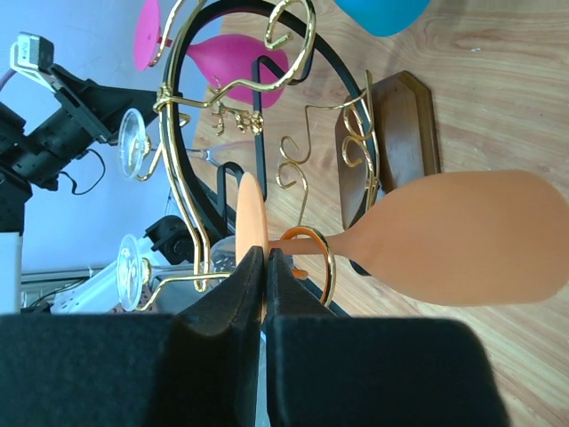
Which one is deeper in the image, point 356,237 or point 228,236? Point 228,236
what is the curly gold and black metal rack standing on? the wooden table
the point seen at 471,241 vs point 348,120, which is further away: Point 348,120
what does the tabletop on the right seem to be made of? it seems to be made of light wood.
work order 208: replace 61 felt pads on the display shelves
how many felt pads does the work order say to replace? 61 felt pads
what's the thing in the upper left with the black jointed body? it looks like a black robot arm.
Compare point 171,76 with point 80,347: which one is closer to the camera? Point 80,347
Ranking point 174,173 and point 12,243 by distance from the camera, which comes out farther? Point 12,243
